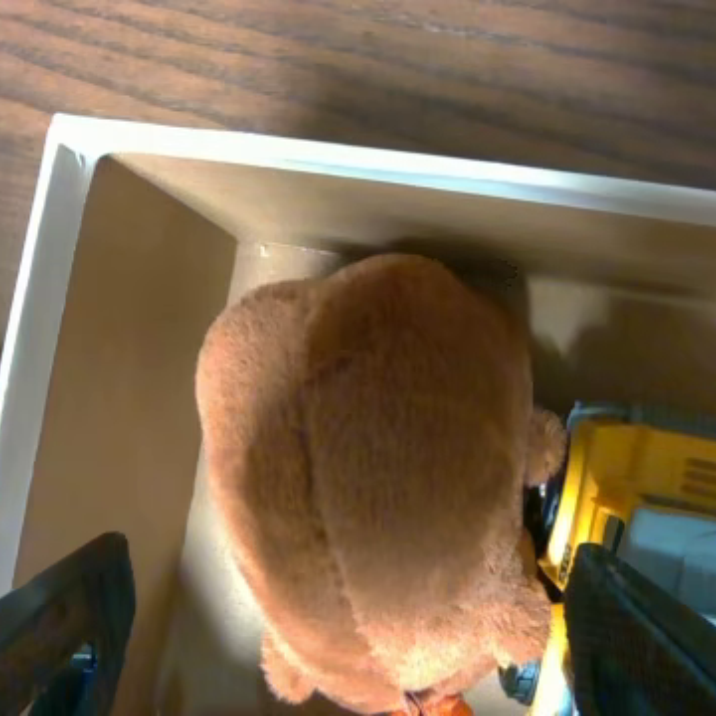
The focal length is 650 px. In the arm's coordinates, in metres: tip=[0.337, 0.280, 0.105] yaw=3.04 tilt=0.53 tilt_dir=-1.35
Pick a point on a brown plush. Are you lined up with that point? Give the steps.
Brown plush: at (380, 440)
Spot straight below the gripper: (373, 549)
Gap right in the picture ~ 0.002 m
Gap up in the picture ~ 0.021 m
Picture right, in the arm's axes = (cos(yaw), sin(yaw)) = (cos(3.04), sin(3.04)) = (-0.995, 0.101)
Picture up, in the arm's axes = (-sin(yaw), cos(yaw)) = (-0.101, -0.995)
Move = gap right * picture right + gap up * picture up = 0.002 * (-0.995, 0.101) + 0.021 * (-0.101, -0.995) = (-0.004, -0.021) m
Goal = tip + move = (0.337, 0.280) + (-0.004, -0.021) = (0.333, 0.259) m
Distance to move = sqrt((-0.004)**2 + (-0.021)**2) = 0.021 m
Lined up (within 0.02 m)? 0.021 >= 0.02, so no
